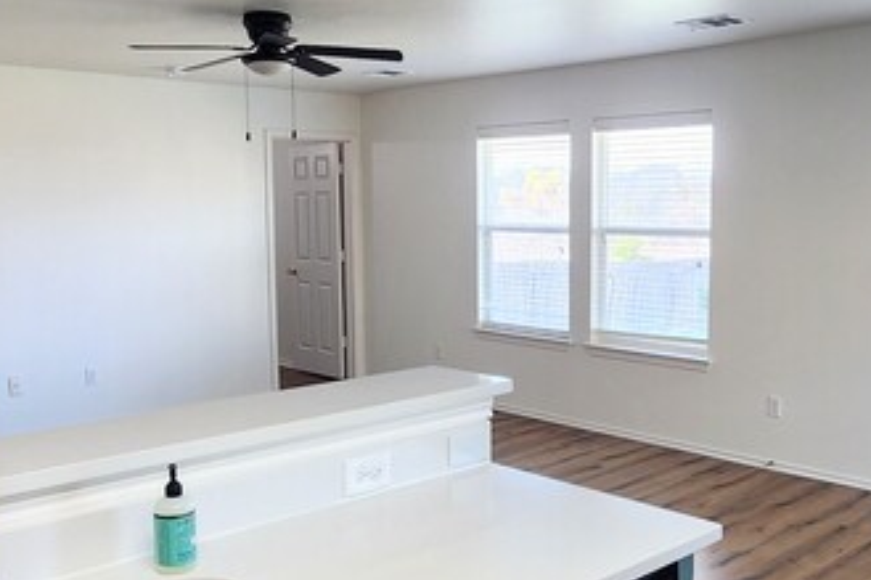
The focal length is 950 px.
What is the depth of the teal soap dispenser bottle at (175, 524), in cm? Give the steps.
Opposite edges: (172, 464), (175, 571)
True size ≈ 19.0 cm
Size in pixels = √((175 − 172)² + (571 − 464)²) = 107 px
Depth = focal length × true size / size in pixels = 950 × 19.0 / 107 = 168.7 cm
